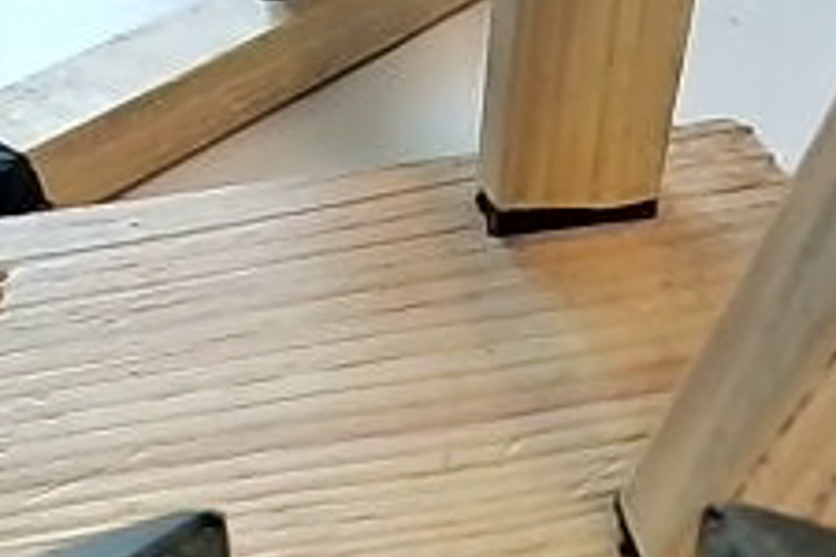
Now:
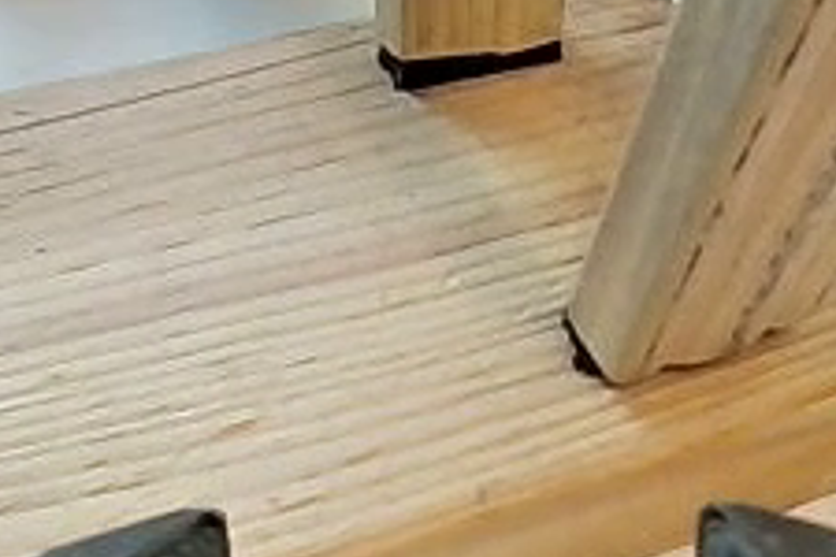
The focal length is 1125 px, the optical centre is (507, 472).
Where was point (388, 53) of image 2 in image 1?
[486, 199]
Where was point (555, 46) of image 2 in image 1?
[650, 204]
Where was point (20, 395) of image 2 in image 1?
[97, 522]
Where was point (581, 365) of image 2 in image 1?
[626, 553]
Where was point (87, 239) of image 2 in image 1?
[180, 365]
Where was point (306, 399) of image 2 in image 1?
out of view
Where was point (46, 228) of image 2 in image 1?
[144, 349]
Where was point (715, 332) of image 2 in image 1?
hidden
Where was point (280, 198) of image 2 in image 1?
[364, 340]
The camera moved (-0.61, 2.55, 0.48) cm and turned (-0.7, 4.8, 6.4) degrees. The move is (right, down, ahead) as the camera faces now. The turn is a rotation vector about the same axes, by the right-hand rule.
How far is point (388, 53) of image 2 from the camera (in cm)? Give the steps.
Match in image 1: (486, 199)
Lens distortion: small
Corrected for the turn = (486, 199) rotated by (0.7, -4.8, -6.4) degrees = (360, 192)
Disparity in y = 192 - 53 = 139 px
Pixels from centre = 192 - 472 = -280 px
Depth = (focal length × move down - pixels from centre × move ahead) / disparity = (1125 × 2.55 - (-280) × 0.48) / 139 = (2868.75 - (-134.4)) / 139 = 3003.15 / 139 = 21.6 cm
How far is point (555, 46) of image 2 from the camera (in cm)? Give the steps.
Match in image 1: (650, 204)
Lens distortion: small
Corrected for the turn = (650, 204) rotated by (0.7, -4.8, -6.4) degrees = (524, 182)
Disparity in y = 182 - 46 = 136 px
Pixels from centre = 182 - 472 = -290 px
Depth = (focal length × move down - pixels from centre × move ahead) / disparity = (1125 × 2.55 - (-290) × 0.48) / 136 = (2868.75 - (-139.2)) / 136 = 3007.95 / 136 = 22.1 cm
